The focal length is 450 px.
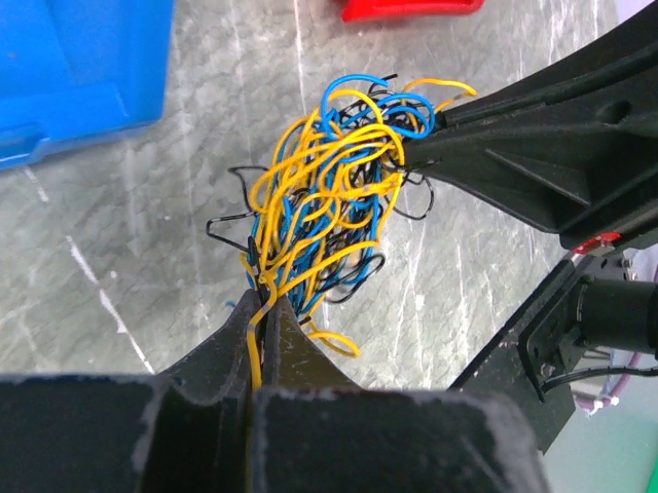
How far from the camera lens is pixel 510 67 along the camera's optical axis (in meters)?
0.39

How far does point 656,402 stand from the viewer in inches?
22.25

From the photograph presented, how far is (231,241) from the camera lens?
0.746 feet

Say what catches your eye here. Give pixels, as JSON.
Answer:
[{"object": "cables", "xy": [337, 206]}]

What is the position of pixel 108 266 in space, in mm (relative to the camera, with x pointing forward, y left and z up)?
(191, 100, -9)

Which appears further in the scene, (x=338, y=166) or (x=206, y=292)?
(x=206, y=292)

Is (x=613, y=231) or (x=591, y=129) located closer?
(x=591, y=129)

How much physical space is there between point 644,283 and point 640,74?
309mm

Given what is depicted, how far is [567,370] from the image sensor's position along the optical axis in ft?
1.37

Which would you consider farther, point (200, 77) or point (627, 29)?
point (200, 77)

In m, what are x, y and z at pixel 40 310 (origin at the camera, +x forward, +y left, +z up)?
(0.174, 0.121, -0.027)

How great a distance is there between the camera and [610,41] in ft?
0.55

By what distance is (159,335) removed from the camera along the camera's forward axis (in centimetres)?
20.5

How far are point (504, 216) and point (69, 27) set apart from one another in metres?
0.33

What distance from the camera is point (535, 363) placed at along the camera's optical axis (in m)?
0.39

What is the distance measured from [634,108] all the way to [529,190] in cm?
5.8

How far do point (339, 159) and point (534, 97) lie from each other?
79 millimetres

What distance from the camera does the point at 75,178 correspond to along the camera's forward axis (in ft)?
0.60
